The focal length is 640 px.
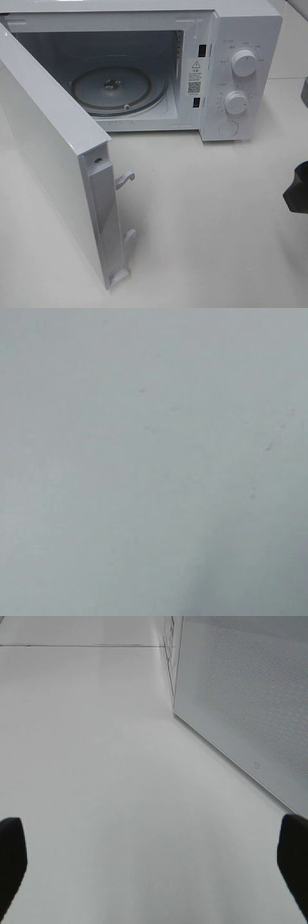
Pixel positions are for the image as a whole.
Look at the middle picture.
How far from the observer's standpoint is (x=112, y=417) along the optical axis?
269 mm

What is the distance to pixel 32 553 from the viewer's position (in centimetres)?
26.4

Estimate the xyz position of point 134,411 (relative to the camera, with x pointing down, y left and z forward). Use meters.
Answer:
(-0.021, 0.008, 0.269)

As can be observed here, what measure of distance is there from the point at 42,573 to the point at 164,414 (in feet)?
0.268

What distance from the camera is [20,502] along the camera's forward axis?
0.875 feet

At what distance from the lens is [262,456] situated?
0.864 ft

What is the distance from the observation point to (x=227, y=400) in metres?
0.268

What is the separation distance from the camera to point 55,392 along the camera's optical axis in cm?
27.2

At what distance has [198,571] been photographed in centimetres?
25.8

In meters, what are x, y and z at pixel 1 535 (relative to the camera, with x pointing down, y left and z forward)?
(0.030, 0.061, 0.265)

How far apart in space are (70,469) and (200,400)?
0.199 feet

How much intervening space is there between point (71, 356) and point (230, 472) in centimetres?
8.2

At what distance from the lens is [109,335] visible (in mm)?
274

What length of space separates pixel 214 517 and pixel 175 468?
0.026 m

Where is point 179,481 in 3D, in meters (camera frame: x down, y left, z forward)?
(0.008, -0.011, 0.264)

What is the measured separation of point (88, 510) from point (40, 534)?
2.1 centimetres

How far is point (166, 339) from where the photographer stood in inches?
10.74

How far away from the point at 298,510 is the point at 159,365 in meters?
0.084
